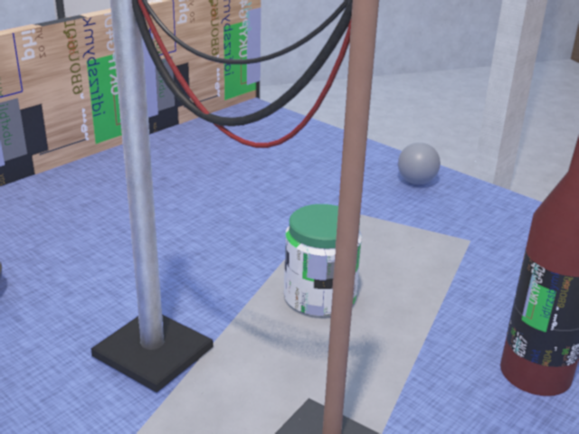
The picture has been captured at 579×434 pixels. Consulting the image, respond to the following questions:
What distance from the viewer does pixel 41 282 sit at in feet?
3.014

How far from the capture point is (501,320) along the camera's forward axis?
0.879 meters

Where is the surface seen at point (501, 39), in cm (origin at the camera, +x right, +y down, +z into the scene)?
(74.5, -62.4, 260.4)

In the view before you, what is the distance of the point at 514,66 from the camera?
2608 millimetres

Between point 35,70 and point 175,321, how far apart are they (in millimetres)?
501

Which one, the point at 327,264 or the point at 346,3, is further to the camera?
the point at 327,264

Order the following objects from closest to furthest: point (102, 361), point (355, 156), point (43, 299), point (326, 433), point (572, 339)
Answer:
point (355, 156) < point (326, 433) < point (572, 339) < point (102, 361) < point (43, 299)

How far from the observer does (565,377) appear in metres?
0.761

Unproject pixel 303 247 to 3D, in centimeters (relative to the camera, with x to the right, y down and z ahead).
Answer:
(1.6, 3.4, 83.2)

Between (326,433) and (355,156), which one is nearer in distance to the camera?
(355,156)

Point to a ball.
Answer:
(419, 163)

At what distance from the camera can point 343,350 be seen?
63.1 centimetres

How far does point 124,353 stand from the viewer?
2.573 ft

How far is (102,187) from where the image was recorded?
1.141m

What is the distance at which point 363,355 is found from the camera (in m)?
0.816

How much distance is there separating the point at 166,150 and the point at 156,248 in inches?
21.69

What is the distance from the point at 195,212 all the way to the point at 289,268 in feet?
0.887

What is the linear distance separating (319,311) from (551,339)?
25.9 cm
